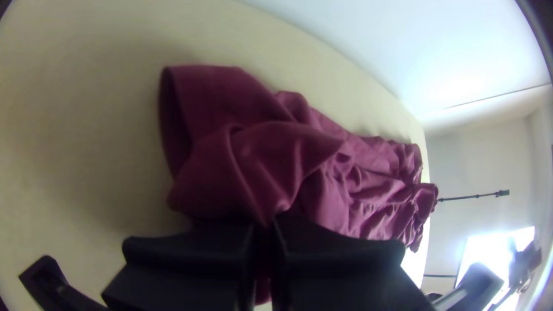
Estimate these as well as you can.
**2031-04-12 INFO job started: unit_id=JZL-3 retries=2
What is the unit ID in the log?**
JZL-3

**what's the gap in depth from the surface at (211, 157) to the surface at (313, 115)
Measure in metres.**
0.082

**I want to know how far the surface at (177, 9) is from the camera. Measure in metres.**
0.131

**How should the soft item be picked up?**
Pinch a raised fold gently and lift it slowly so it doesn't slip or snag.

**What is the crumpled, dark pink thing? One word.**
Cloth

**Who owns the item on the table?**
Can't tell from the photo.

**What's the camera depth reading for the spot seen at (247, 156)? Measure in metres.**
0.101

